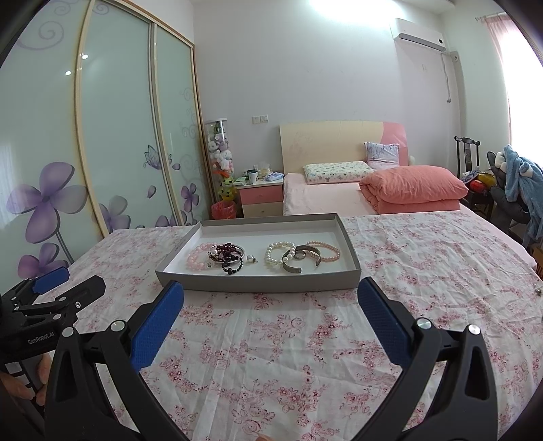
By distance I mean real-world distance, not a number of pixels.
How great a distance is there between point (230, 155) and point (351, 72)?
1685 millimetres

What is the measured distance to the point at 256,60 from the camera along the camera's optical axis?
1828 mm

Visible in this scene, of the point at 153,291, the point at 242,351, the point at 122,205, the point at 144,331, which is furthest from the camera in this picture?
the point at 122,205

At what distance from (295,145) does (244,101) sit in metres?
0.75

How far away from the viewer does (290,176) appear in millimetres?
2171

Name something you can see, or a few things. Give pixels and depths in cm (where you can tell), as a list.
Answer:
- thin pink bracelet (327,250)
- shallow grey tray (257,283): 28.3 cm
- white pearl bracelet (277,252)
- pink bead bracelet (200,256)
- flowered bedspread (288,339): 21.4 cm

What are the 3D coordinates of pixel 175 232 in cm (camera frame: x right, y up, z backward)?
(-26.1, -3.4, -53.1)

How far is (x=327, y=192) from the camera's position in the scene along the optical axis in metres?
1.62

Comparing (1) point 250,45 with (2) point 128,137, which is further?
(1) point 250,45

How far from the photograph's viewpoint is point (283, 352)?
199 millimetres

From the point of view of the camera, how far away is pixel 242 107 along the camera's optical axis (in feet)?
6.79

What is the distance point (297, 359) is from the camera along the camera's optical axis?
0.19 m

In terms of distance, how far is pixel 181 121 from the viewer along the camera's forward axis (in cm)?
172.2

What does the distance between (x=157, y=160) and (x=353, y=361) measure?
1.70 metres

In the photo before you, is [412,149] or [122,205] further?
[412,149]

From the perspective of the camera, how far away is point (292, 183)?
76.84 inches

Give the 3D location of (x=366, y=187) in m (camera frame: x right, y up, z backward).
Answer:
(0.730, 0.253, -1.474)

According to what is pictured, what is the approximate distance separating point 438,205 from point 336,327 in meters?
1.27
